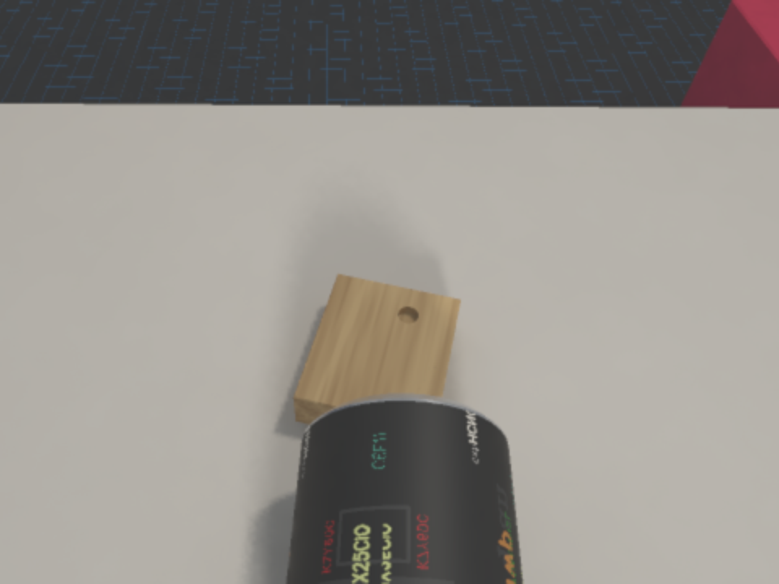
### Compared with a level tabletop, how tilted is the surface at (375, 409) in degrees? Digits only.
19

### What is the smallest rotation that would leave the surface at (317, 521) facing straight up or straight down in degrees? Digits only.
49

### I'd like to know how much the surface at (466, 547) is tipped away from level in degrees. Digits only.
23

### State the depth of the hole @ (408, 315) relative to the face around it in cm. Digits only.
0.4

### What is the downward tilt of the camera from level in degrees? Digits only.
51

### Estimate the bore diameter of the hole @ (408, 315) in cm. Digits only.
0.9

